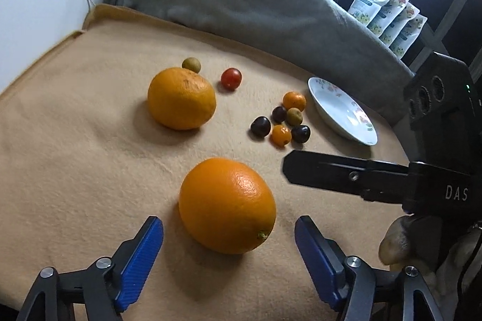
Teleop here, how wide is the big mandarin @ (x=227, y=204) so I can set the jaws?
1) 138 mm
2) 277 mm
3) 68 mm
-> 3
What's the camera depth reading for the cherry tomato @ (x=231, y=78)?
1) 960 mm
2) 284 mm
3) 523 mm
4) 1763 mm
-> 2
